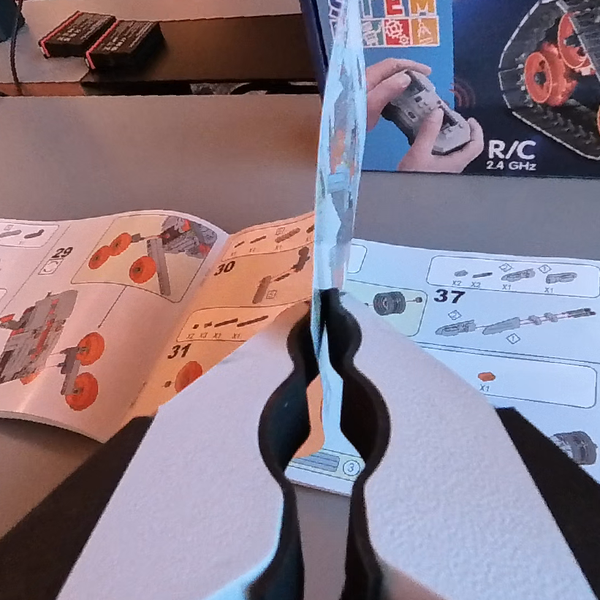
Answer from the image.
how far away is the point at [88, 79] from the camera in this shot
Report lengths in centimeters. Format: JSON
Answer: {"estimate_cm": 47.8}
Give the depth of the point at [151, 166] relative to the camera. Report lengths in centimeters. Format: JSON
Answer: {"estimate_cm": 37.4}
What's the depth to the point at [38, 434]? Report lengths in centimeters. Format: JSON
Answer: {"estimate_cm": 24.8}
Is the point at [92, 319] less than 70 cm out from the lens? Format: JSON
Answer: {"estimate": true}
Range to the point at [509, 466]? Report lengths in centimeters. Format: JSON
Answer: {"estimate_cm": 8.2}
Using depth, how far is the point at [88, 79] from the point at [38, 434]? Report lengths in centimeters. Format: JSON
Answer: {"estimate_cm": 32.4}
